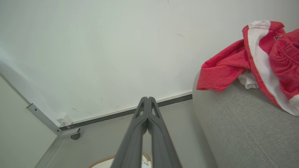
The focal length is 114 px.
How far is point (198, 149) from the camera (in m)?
0.516
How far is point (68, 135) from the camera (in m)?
0.852
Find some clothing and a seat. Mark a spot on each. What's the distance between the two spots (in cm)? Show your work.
Clothing: at (252, 65), depth ≈ 21.2 cm
Seat: at (245, 130), depth ≈ 21.0 cm
Gap across the image ≈ 12.6 cm
Depth gap = 21.2 - 21.0 = 0.2 cm
Straight-line distance = √(gap across the image² + depth gap²) = √(12.6² + 0.2²) = 12.6 cm
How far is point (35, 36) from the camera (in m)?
0.606
